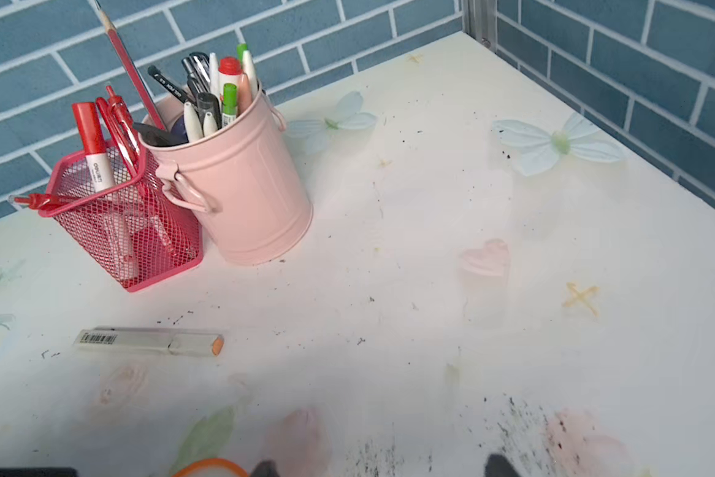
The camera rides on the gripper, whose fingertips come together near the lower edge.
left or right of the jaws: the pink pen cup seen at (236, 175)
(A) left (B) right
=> A
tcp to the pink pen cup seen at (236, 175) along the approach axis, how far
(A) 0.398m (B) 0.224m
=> B
